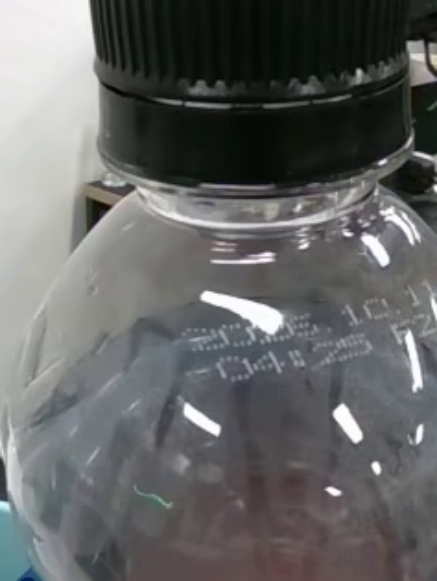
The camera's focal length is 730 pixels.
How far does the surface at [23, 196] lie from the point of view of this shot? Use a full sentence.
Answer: The surface at [23, 196] sits 1.70 m from the camera.
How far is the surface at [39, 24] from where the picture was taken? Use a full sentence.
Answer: The distance between the camera and the surface at [39, 24] comes out to 1.59 m.
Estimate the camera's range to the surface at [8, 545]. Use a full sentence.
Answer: Judging by eye, the surface at [8, 545] is 0.33 m from the camera.
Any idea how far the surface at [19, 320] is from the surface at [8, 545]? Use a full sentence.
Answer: As the crow flies, the surface at [19, 320] to the surface at [8, 545] is 1.54 m.
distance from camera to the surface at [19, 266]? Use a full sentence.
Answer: The image puts the surface at [19, 266] at a depth of 1.76 m.
